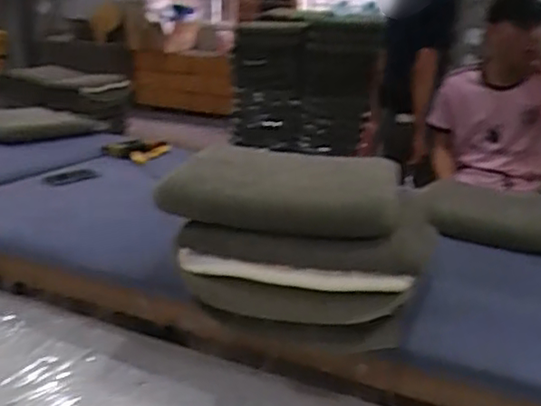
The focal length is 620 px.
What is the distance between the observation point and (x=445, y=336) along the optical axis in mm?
1093

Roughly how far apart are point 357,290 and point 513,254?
631mm

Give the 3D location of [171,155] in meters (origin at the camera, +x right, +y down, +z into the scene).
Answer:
(-0.349, -0.168, 2.182)

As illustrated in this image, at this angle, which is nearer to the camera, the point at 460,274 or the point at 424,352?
the point at 424,352

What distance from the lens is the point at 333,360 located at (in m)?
1.141

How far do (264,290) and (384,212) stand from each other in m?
0.247

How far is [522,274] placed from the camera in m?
1.401

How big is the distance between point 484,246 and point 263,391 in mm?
675

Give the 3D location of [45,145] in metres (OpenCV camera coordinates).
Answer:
(-0.816, -0.209, 2.253)

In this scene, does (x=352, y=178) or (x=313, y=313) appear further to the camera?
(x=352, y=178)

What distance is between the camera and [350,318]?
1020 mm

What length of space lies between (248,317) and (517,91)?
139.6 cm

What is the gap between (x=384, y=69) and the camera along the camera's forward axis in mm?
2624

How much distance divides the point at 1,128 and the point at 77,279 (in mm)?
1285

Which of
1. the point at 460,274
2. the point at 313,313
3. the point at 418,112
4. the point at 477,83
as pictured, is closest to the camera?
the point at 313,313

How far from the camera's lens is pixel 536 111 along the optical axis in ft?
6.729

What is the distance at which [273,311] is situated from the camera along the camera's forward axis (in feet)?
3.512

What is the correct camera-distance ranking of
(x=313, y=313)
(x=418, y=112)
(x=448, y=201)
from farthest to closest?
1. (x=418, y=112)
2. (x=448, y=201)
3. (x=313, y=313)

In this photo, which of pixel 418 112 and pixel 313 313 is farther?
pixel 418 112

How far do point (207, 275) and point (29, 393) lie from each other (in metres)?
0.407

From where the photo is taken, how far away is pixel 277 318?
1.075 metres

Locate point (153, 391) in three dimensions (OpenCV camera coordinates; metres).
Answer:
(-0.216, 0.348, 1.152)

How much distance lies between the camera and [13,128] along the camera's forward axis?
7.871ft
